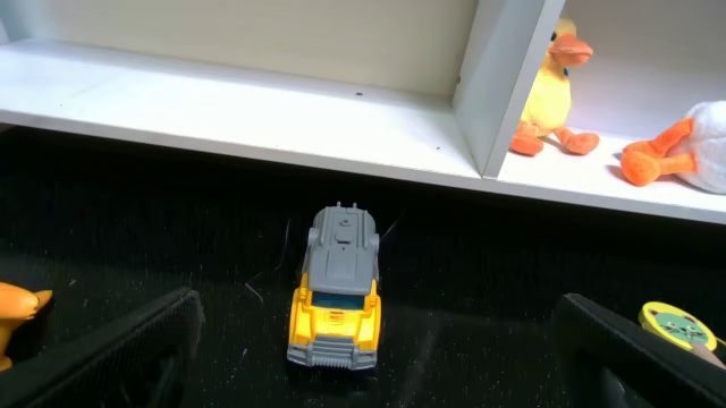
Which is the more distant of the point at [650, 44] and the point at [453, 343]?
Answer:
point at [650, 44]
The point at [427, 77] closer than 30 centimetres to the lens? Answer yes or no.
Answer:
No.
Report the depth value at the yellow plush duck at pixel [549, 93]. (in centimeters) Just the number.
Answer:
33.9
